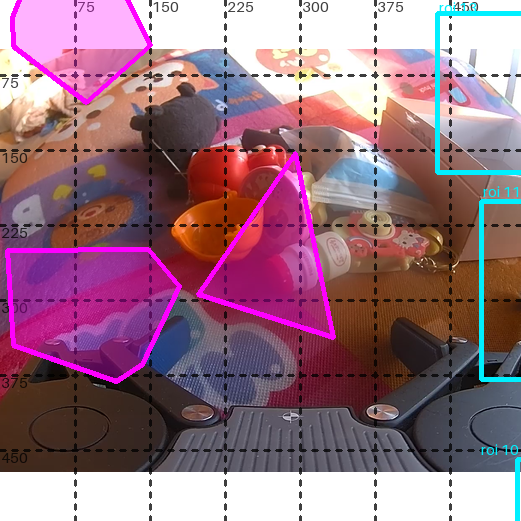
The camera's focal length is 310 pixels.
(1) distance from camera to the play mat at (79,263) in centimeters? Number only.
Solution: 20.2
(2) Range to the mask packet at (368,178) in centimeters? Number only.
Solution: 18.8
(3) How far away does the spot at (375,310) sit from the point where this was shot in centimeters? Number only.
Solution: 16.1
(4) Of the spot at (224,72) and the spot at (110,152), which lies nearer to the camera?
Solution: spot at (110,152)
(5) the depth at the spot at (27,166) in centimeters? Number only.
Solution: 29.3
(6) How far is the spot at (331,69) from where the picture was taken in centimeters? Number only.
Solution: 43.9
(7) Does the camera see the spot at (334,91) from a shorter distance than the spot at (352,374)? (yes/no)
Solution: no
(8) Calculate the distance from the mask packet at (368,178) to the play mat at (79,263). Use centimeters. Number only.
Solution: 21.0
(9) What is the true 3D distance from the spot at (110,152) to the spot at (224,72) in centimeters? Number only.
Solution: 23.1
